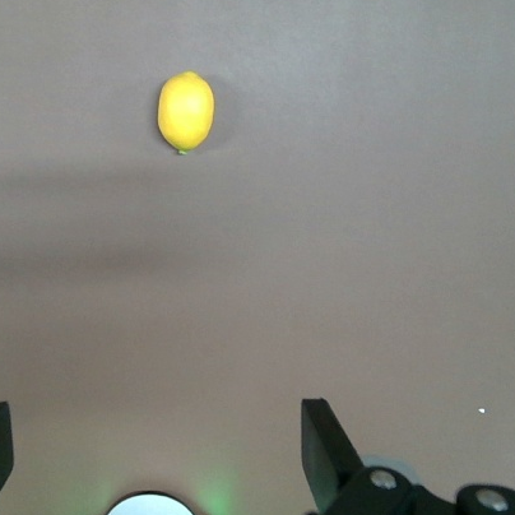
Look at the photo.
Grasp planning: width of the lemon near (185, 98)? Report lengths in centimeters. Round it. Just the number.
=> 6
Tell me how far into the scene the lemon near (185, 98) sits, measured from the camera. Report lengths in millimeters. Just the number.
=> 534
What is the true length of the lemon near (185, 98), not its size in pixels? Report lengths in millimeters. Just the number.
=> 90
